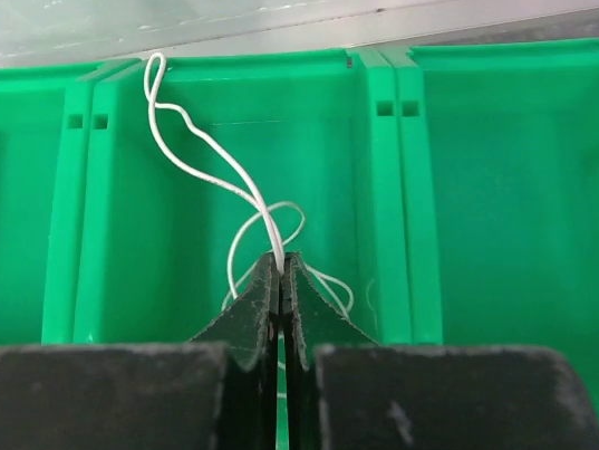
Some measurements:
depth check: the surface at x=552, y=99 vs the surface at x=271, y=255, which is farther
(A) the surface at x=271, y=255
(B) the surface at x=552, y=99
(B)
depth check: the surface at x=66, y=187 vs the surface at x=268, y=80, which is farther
(A) the surface at x=268, y=80
(B) the surface at x=66, y=187
(A)
depth check: the surface at x=78, y=173 vs the surface at x=521, y=328, which is farther
(A) the surface at x=521, y=328
(B) the surface at x=78, y=173
(A)
Estimate depth: the surface at x=274, y=135.
(A) 48 cm
(B) 13 cm
(C) 94 cm
(D) 25 cm
(D)
Distance from the surface at x=268, y=80 to the surface at x=552, y=99?
(A) 7 cm
(B) 32 cm
(C) 15 cm
(C)
how far between the surface at x=521, y=328 and the surface at x=274, y=135
(A) 11 cm
(B) 17 cm
(B)
